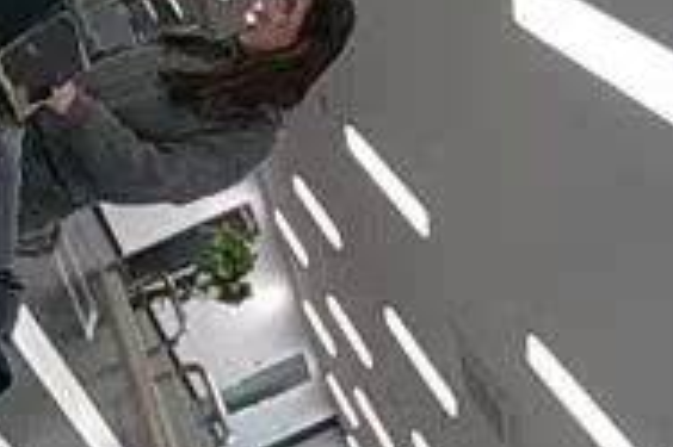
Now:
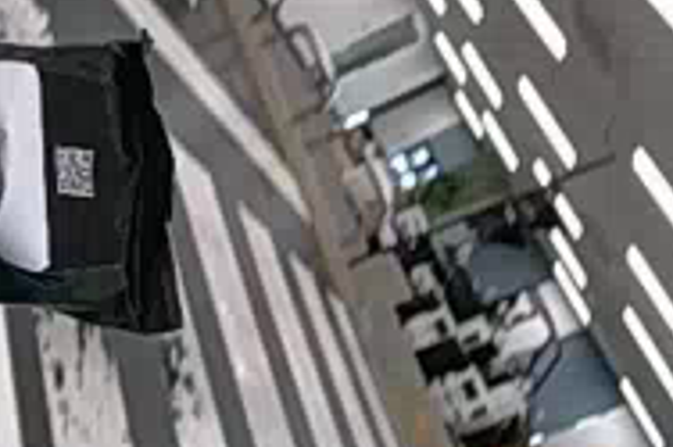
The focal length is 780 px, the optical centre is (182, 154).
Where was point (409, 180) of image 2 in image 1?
out of view
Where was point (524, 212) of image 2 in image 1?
out of view
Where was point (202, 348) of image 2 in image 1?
out of view
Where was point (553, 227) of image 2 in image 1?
out of view
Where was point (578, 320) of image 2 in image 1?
out of view
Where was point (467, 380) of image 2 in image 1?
out of view
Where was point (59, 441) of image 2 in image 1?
out of view
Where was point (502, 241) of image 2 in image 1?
out of view
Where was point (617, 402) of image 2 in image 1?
out of view
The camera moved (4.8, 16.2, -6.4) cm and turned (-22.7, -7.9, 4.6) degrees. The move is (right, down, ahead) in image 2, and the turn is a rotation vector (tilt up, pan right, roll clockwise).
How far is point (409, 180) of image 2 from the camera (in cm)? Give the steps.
In image 1: out of view, so can't triangulate
Depth ~ 720.0 cm
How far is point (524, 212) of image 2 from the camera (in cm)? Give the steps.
In image 1: out of view, so can't triangulate
Depth ~ 683.3 cm
